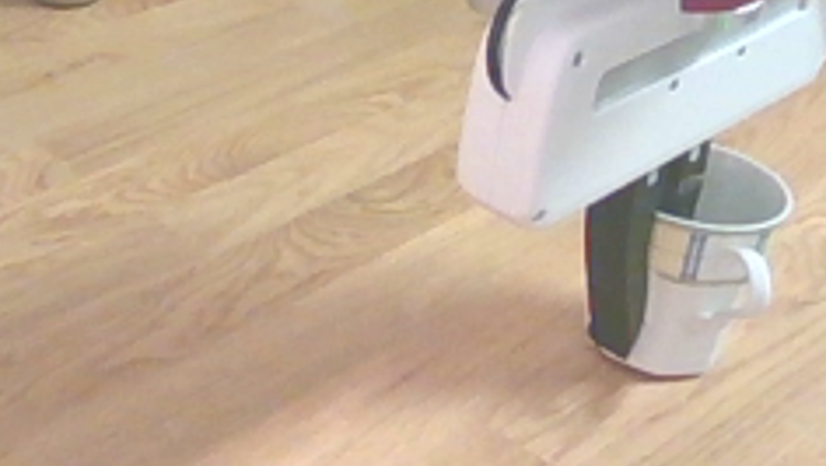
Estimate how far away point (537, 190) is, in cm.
45.5
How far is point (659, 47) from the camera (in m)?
0.482
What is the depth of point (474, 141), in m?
0.467
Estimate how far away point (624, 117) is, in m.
0.477
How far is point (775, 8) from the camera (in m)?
0.531
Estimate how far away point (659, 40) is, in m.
0.480
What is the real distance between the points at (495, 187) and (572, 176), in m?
0.027
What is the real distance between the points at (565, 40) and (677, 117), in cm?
8.8
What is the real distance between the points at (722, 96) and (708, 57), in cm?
2.5
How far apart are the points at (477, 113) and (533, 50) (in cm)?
3.3
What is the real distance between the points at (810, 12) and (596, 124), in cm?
13.8
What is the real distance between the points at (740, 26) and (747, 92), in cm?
3.2
